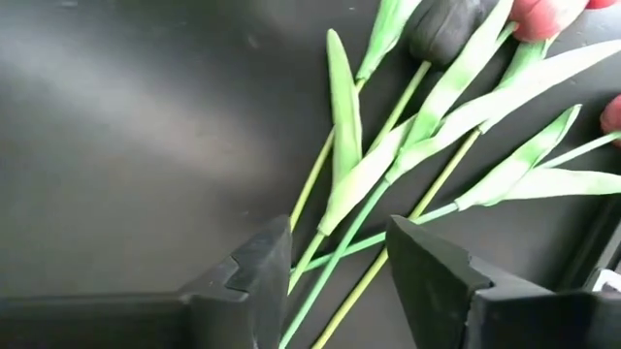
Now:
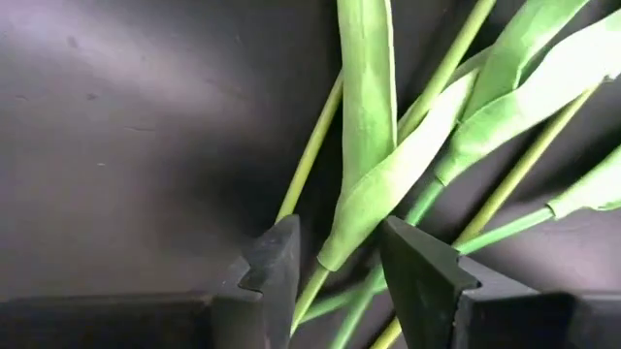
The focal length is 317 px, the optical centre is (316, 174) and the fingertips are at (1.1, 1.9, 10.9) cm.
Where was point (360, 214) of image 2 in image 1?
[342, 201]
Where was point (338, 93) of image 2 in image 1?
[331, 139]
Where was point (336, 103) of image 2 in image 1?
[330, 144]
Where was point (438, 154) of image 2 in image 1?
[388, 168]
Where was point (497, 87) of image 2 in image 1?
[422, 132]
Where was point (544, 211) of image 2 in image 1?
[452, 205]
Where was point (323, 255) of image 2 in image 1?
[320, 226]
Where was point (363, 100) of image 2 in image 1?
[343, 138]
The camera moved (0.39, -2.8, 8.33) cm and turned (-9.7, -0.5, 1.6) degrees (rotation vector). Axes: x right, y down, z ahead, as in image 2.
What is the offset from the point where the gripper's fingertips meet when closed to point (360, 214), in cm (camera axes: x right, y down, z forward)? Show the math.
Match in image 1: (342, 201)
Lens distortion: small
With the camera's turn undone = (342, 201) rotated by (9.7, 0.5, -1.6) degrees = (345, 146)
Shift in y = 146 - 214 = -68 px
Pixels from centre = 146 - 174 = -28 px
Depth = (focal length * move down - pixels from centre * move ahead) / shift = (317 * (-2.8) - (-28) * 8.33) / (-68) = (-887.6 - (-233.24)) / (-68) = -654.36 / (-68) = 9.6 cm
Right of the camera = (x - centre x) * depth / focal length = (360 - 316) * 9.6 / 317 = 1.3 cm
Down from the camera = (y - centre y) * depth / focal length = (214 - 174) * 9.6 / 317 = 1.2 cm
Offset = (right, down, depth) - fingertips = (1.3, 1.2, 9.6) - (1.1, 1.9, 10.9) = (0.2, -0.7, -1.3) cm
If I closed now, would that point be between the fingertips? maybe
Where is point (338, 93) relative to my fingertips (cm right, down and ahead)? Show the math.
Match in image 1: (331, 139)
Lens distortion: small, but there's too little parallax to triangulate reliably
Depth by eye ≈ 10.3 cm
Right of the camera = (x - centre x) * depth / focal length = (338 - 316) * 10.3 / 317 = 0.7 cm
Down from the camera = (y - centre y) * depth / focal length = (93 - 174) * 10.3 / 317 = -2.6 cm
Offset = (right, down, depth) - fingertips = (0.7, -2.6, 10.3) - (1.1, 1.9, 10.9) = (-0.4, -4.5, -0.6) cm
If I closed now, would that point be between the fingertips? no
